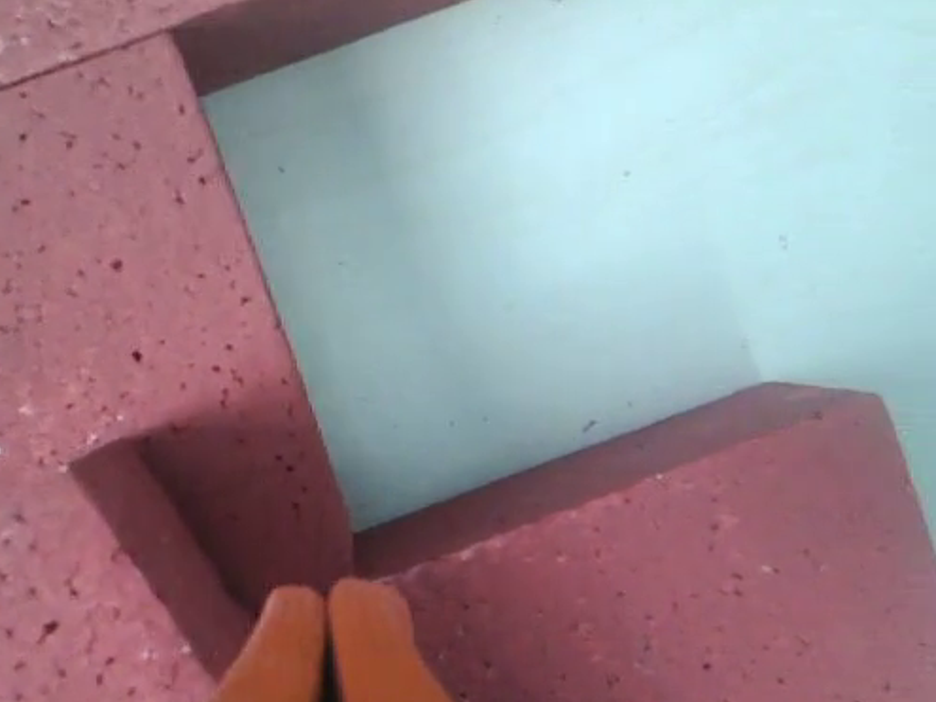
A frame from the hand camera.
(1) depth from camera for the brick near [685, 617]
Report lengths in millimetres. Roughly is fine.
Solution: In this image, the depth of the brick near [685, 617] is roughly 197 millimetres.
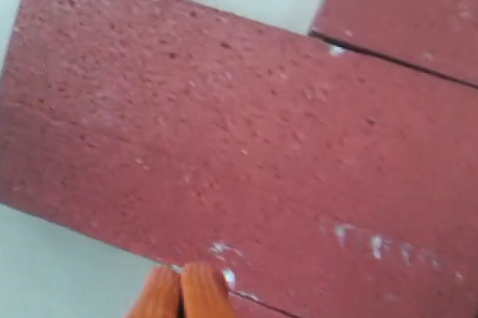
(2) depth from camera for the brick near [181, 131]
Report lengths in millimetres. Roughly is fine.
Solution: In this image, the depth of the brick near [181, 131] is roughly 230 millimetres.
